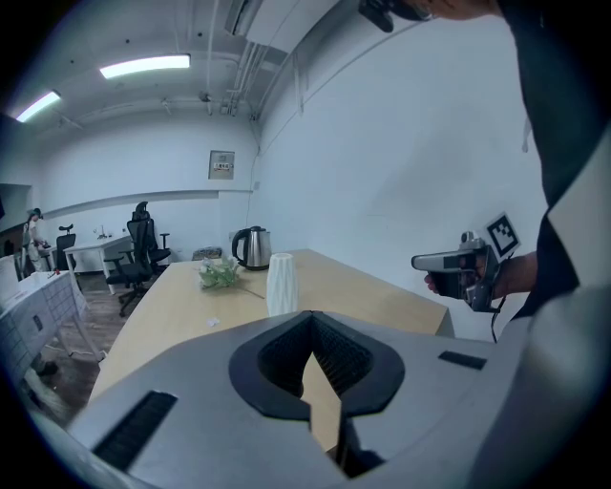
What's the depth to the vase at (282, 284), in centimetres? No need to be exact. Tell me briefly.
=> The vase at (282, 284) is at a depth of 28cm.
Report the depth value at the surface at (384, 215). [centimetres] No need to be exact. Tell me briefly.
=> The surface at (384, 215) lies at roughly 61cm from the camera.
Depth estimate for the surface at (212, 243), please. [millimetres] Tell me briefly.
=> The camera sees the surface at (212, 243) at a depth of 2460mm.
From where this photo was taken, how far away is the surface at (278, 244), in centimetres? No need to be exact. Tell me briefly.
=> Relative to the camera, the surface at (278, 244) sits at a depth of 178cm.
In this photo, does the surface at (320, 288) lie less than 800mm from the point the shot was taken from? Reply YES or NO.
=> YES
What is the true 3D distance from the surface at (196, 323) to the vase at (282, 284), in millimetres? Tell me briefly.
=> A string stretched from the surface at (196, 323) to the vase at (282, 284) would measure 299mm.
